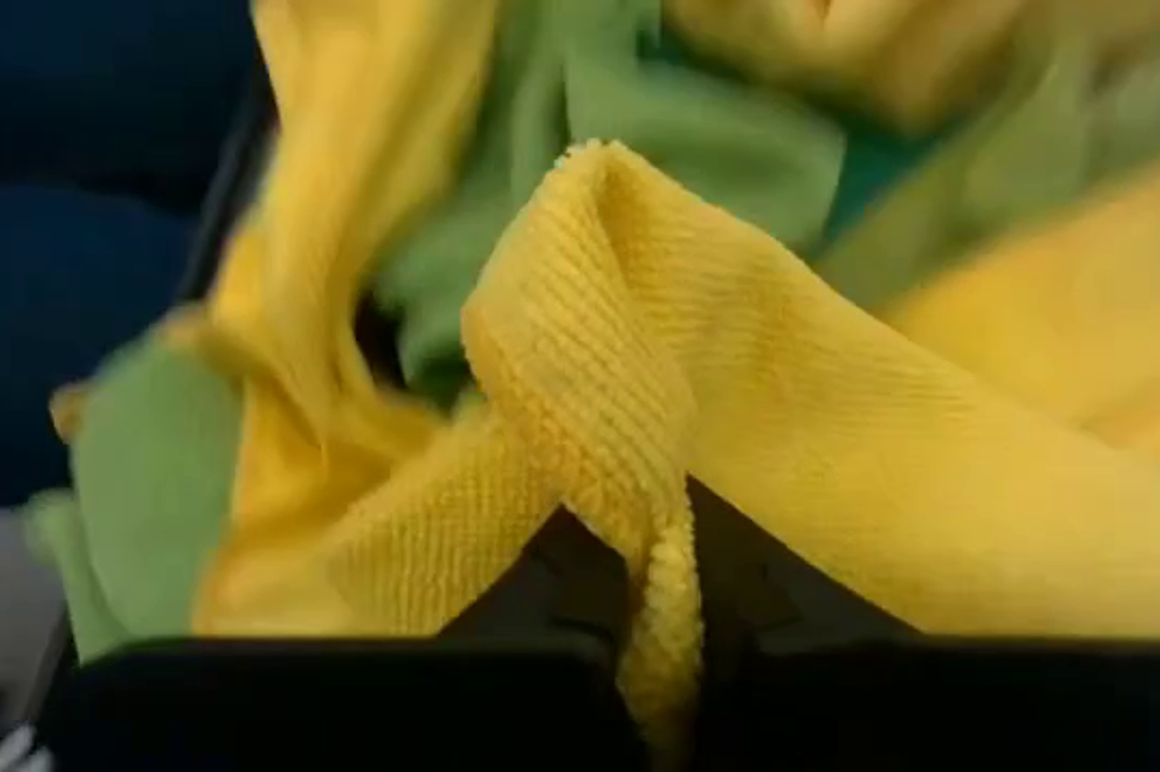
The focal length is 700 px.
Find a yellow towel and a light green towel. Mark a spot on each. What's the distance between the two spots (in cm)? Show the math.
Yellow towel: at (1092, 311), depth ≈ 15.9 cm
Light green towel: at (1076, 126), depth ≈ 17.1 cm
Difference across the image ≈ 4.7 cm
Depth difference = 17.1 - 15.9 = 1.2 cm
Distance = √(difference across the image² + depth difference²) = √(4.7² + 1.2²) = 4.9 cm
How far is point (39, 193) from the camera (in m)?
0.416
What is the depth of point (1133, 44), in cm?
17.9
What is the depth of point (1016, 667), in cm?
3.4
